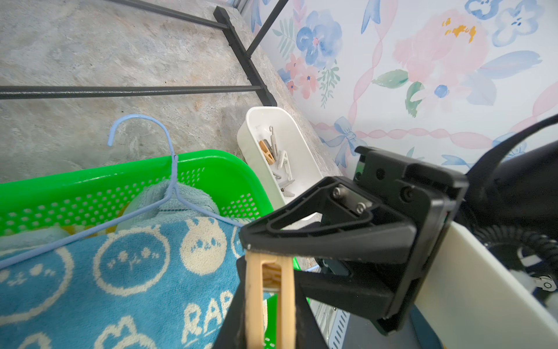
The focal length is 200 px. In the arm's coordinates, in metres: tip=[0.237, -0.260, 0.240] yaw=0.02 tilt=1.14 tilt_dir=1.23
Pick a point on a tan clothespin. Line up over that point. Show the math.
Tan clothespin: at (252, 301)
Going straight down, the gripper lands at: (196, 296)
Offset right in the picture ~ -0.023 m (measured parallel to the ground, though from here the point appears right of the landing spot)
Offset up in the picture ~ -0.006 m
Picture right, in the arm's axes = (cos(yaw), sin(yaw)) = (cos(0.02), sin(0.02)) = (1.000, 0.020)
Picture up, in the arm's axes = (-sin(yaw), cos(yaw)) = (-0.020, 1.000)
Move = offset right * picture right + offset up * picture up = -0.023 * (1.000, 0.020) + (-0.006) * (-0.020, 1.000) = (-0.023, -0.006) m
Goal = tip + move = (0.237, -0.260) + (-0.023, -0.006) = (0.214, -0.266) m
Distance to move = sqrt((-0.023)**2 + (-0.006)**2) = 0.024 m
Lined up to begin with (within 0.02 m)? 0.024 >= 0.02, so no
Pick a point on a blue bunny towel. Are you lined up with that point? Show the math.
Blue bunny towel: at (121, 272)
Going straight down, the gripper lands at: (196, 296)
Offset right in the picture ~ -0.060 m
Offset up in the picture ~ 0.013 m
Picture right, in the arm's axes = (cos(yaw), sin(yaw)) = (cos(0.02), sin(0.02)) = (1.000, 0.020)
Picture up, in the arm's axes = (-sin(yaw), cos(yaw)) = (-0.020, 1.000)
Move = offset right * picture right + offset up * picture up = -0.060 * (1.000, 0.020) + 0.013 * (-0.020, 1.000) = (-0.060, 0.012) m
Goal = tip + move = (0.237, -0.260) + (-0.060, 0.012) = (0.177, -0.248) m
Distance to move = sqrt((-0.060)**2 + 0.012**2) = 0.061 m
Lined up (within 0.02 m)? 0.061 >= 0.02, so no
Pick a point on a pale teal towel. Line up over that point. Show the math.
Pale teal towel: at (180, 197)
Going straight down, the gripper lands at: (196, 296)
Offset right in the picture ~ -0.031 m
Offset up in the picture ~ 0.085 m
Picture right, in the arm's axes = (cos(yaw), sin(yaw)) = (cos(0.02), sin(0.02)) = (1.000, 0.020)
Picture up, in the arm's axes = (-sin(yaw), cos(yaw)) = (-0.020, 1.000)
Move = offset right * picture right + offset up * picture up = -0.031 * (1.000, 0.020) + 0.085 * (-0.020, 1.000) = (-0.033, 0.084) m
Goal = tip + move = (0.237, -0.260) + (-0.033, 0.084) = (0.204, -0.176) m
Distance to move = sqrt((-0.033)**2 + 0.084**2) = 0.090 m
Lined up to begin with (within 0.02 m)? 0.090 >= 0.02, so no
